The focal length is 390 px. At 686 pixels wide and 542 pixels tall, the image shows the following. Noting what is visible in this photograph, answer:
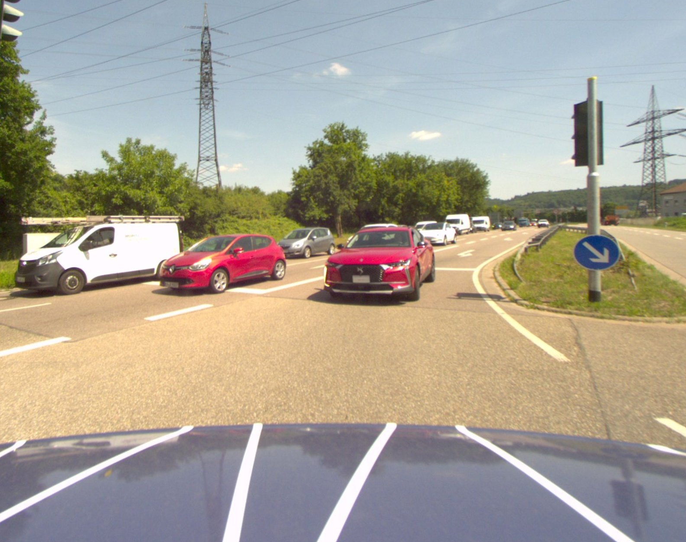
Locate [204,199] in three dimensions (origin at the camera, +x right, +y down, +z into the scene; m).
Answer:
(-10.32, -5.23, 27.39)

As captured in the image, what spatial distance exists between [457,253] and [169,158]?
64.0 ft

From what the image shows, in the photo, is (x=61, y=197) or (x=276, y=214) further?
(x=276, y=214)

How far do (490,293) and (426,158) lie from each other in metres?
43.2

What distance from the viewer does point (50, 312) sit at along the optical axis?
770 centimetres

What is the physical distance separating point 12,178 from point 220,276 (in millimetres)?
15170

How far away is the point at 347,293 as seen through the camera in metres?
9.44

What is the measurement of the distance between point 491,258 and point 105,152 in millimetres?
24387

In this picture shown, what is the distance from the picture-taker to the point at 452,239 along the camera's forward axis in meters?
30.4

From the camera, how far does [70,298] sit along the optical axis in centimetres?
923

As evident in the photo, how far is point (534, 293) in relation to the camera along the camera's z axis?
366 inches

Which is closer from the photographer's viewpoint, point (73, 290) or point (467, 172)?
point (73, 290)

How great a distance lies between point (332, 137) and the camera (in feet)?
160

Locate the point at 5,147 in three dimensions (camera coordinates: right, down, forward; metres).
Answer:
(-16.62, -5.96, 15.95)

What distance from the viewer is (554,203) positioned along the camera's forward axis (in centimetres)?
6020

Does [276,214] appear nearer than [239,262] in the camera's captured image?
No

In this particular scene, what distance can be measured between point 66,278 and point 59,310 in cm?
143

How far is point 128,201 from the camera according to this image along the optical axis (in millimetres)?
24554

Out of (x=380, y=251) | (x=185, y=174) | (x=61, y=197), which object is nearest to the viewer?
(x=380, y=251)

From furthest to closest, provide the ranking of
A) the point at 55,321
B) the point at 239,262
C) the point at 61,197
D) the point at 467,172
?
the point at 467,172 → the point at 61,197 → the point at 239,262 → the point at 55,321

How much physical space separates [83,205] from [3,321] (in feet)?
72.0

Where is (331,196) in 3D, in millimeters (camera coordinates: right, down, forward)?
(-1210, -6343, 33583)

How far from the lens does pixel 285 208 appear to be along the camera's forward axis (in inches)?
1910
